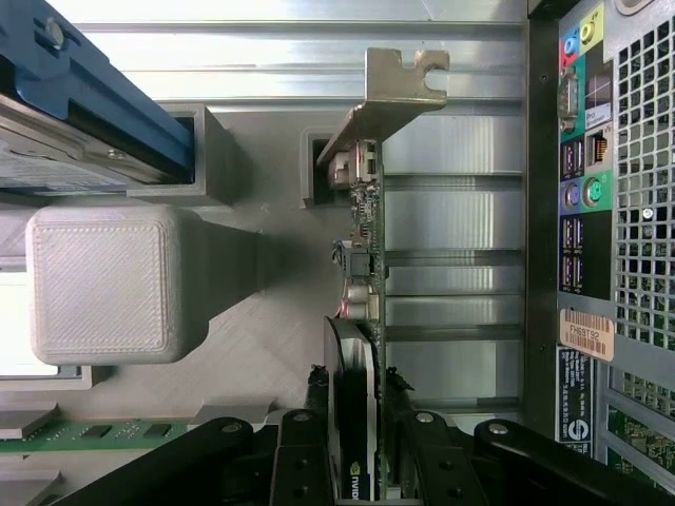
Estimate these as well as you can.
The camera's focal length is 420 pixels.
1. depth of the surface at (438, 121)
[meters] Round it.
~0.22 meters
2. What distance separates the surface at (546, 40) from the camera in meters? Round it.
~0.20 meters
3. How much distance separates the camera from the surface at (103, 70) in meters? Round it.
~0.11 meters
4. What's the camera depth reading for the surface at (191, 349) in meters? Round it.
~0.08 meters
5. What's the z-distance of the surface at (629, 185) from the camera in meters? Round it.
~0.15 meters
